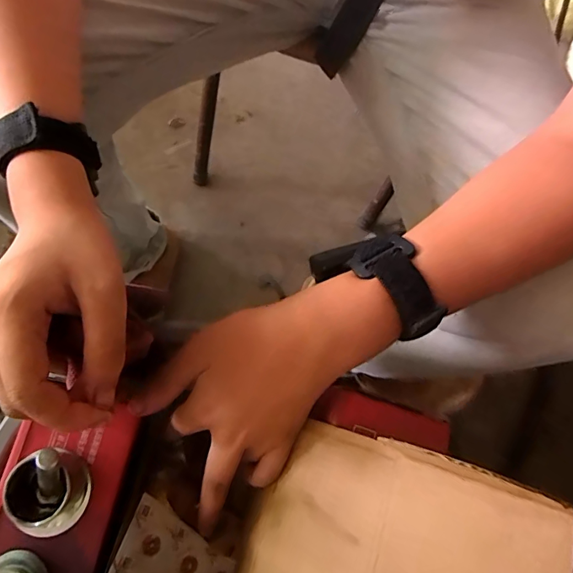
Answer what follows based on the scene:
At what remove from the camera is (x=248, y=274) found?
751mm

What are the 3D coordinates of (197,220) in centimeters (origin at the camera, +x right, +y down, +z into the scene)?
(-16.1, -12.1, 75.0)

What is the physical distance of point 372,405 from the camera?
0.947 feet

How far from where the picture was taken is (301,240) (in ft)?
2.58

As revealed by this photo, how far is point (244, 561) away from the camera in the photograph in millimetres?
287

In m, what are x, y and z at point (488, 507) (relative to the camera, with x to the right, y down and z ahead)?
(0.088, 0.098, 0.212)

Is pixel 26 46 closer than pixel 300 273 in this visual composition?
Yes

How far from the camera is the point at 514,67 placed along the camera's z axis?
13.96 inches

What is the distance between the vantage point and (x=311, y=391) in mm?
259

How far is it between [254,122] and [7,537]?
2.476 feet

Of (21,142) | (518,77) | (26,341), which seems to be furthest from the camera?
(518,77)

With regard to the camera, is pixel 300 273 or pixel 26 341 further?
pixel 300 273

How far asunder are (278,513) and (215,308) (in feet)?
1.53

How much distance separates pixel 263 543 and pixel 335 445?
0.255ft

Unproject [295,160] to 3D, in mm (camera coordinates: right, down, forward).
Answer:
(13, -248, 830)

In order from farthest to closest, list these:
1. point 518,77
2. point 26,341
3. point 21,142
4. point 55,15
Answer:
1. point 518,77
2. point 55,15
3. point 21,142
4. point 26,341

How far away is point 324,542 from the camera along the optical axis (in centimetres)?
24.8

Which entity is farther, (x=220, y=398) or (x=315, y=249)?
(x=315, y=249)

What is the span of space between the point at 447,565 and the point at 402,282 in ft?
0.43

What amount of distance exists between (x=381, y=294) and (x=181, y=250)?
1.760 ft

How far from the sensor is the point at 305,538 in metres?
0.26

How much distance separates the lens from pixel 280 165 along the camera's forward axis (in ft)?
2.69

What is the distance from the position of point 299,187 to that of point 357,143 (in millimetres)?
151
